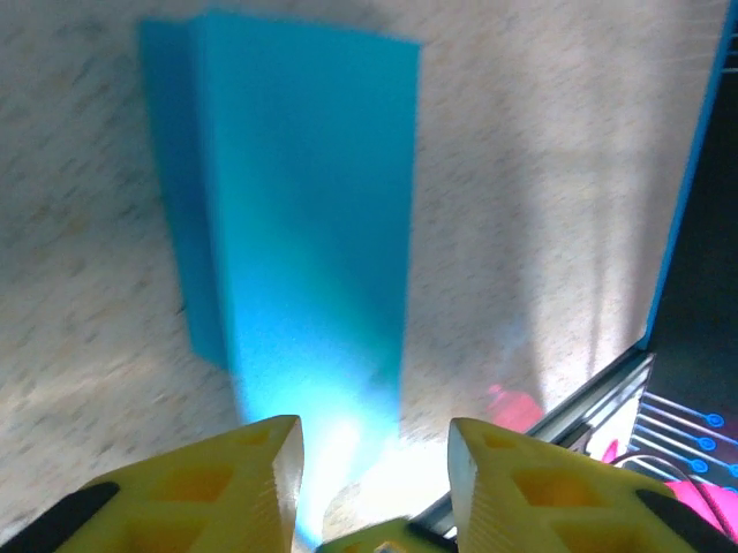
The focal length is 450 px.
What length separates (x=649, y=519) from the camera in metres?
0.06

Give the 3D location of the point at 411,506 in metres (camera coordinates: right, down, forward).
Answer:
(0.026, 0.144, 0.278)

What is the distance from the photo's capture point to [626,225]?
0.41m

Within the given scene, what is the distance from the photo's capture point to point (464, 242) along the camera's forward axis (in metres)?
0.24

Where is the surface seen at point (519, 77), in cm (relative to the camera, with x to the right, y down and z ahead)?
(8.0, -10.5, 23.6)

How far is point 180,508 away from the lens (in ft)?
0.20

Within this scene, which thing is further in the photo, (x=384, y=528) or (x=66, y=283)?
(x=384, y=528)

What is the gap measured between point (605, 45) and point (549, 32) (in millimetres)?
77

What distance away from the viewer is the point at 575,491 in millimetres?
70

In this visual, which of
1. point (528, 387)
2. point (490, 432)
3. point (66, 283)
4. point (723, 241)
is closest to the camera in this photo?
point (490, 432)

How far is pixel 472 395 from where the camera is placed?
0.29 m

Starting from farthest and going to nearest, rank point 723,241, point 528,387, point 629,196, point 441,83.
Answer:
1. point 723,241
2. point 629,196
3. point 528,387
4. point 441,83

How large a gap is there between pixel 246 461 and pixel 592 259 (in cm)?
37.2

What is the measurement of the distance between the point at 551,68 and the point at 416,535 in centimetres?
24.8

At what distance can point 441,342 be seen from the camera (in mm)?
253

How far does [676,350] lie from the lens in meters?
0.61

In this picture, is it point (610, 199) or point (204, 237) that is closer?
point (204, 237)

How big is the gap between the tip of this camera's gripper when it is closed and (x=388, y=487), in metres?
0.18

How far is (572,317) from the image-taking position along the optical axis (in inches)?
14.99

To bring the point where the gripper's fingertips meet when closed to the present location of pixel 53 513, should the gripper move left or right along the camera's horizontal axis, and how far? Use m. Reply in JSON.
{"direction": "left", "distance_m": 0.043}

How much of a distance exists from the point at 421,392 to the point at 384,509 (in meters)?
0.07

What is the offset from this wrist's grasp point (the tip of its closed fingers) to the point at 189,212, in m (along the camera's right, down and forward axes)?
(-0.056, -0.054, 0.044)

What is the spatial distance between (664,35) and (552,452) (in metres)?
0.42

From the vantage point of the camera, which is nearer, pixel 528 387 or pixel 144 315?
pixel 144 315

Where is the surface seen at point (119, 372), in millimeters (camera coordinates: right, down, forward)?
(-76, 29, 135)

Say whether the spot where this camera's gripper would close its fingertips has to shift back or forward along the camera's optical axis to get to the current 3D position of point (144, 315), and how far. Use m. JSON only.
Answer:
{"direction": "forward", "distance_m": 0.043}

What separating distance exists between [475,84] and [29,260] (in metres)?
0.19
